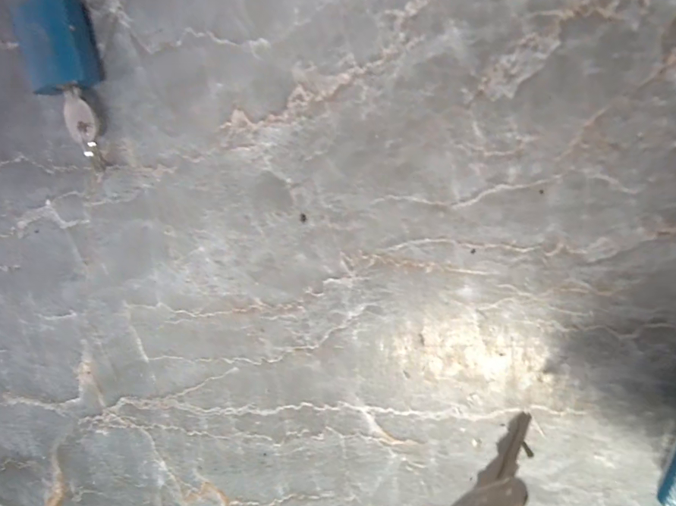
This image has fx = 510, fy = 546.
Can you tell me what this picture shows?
A grey, veined stone-like surface with a bright patch of reflected light, a blue block-shaped object with a small metal piece at the top left, and a grey key-like shape at the bottom.
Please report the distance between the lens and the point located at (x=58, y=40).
0.193 m
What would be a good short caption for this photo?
Blue object on veined grey stone
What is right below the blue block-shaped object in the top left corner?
A small, shiny metal piece
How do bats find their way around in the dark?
Many bats make high-pitched calls and listen for the echoes.
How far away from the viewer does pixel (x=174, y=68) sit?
0.181 m
